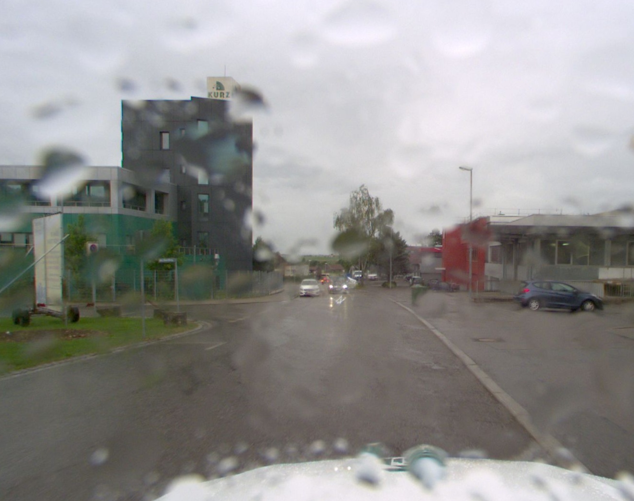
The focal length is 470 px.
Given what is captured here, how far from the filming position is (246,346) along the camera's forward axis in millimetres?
11369

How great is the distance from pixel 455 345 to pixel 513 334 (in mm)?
2566

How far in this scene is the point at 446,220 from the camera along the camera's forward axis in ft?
230

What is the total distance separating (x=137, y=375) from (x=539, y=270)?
31.6 metres

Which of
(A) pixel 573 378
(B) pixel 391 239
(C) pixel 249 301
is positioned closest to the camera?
(A) pixel 573 378

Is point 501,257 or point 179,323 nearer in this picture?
point 179,323

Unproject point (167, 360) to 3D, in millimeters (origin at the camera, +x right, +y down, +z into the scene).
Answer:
(-2883, 2208, 9902)

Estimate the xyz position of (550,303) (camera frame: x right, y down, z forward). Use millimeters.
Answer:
(10588, 2349, 19506)

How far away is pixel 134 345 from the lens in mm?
12516

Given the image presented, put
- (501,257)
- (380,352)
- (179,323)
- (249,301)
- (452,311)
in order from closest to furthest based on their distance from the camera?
(380,352) < (179,323) < (452,311) < (249,301) < (501,257)

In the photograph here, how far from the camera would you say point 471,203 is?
90.2 ft

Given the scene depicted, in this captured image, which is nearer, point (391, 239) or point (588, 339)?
point (588, 339)

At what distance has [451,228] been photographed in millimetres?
68032

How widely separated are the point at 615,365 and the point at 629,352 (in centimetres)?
162

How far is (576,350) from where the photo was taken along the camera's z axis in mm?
8500

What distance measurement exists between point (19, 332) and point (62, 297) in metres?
2.43

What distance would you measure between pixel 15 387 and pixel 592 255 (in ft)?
116

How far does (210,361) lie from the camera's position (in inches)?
372

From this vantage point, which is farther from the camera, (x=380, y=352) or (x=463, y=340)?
(x=463, y=340)

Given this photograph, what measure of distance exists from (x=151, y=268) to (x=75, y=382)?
93.6ft

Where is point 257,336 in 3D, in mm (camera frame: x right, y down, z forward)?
(-1526, 2393, 13341)

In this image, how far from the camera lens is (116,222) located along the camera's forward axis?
4579 centimetres

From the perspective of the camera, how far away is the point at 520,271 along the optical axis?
37.0 metres
